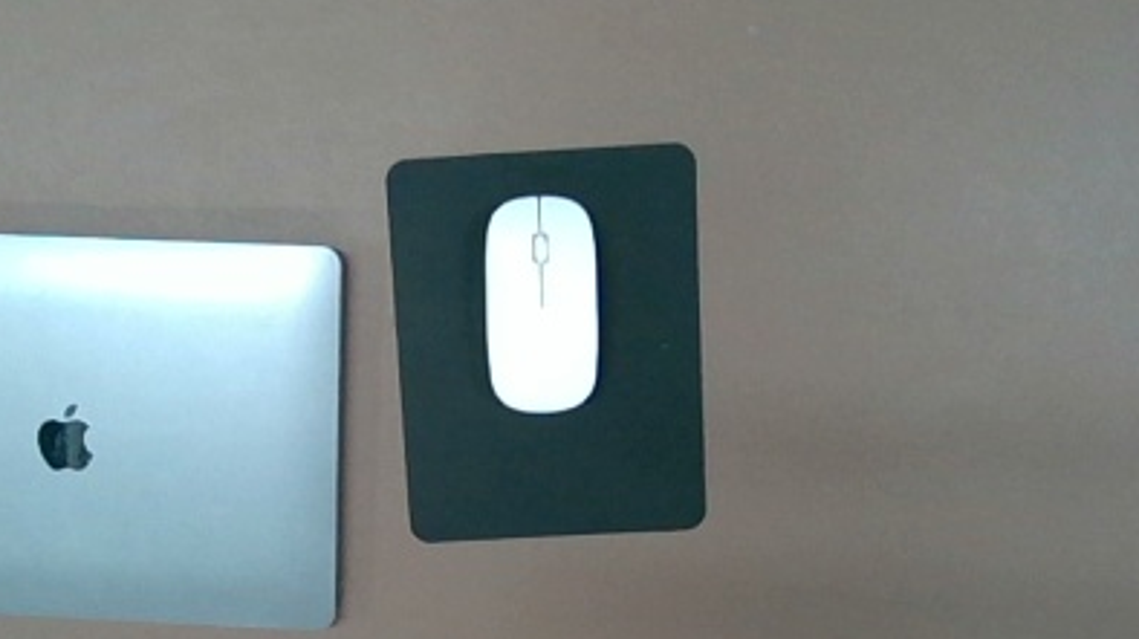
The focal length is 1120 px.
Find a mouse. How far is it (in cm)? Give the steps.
Position in the image: (544, 305)
Edge pixels: (538, 195), (546, 411)
Size in the image = sqrt((546 - 538)^2 + (411 - 195)^2) = 216 px
Physical size ≈ 11.3 cm
Depth = focal length * physical size / size in the image = 1120 * 11.3 / 216 = 58.6 cm
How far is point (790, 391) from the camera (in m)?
0.61
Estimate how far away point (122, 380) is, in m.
0.61
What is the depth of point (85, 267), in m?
0.60
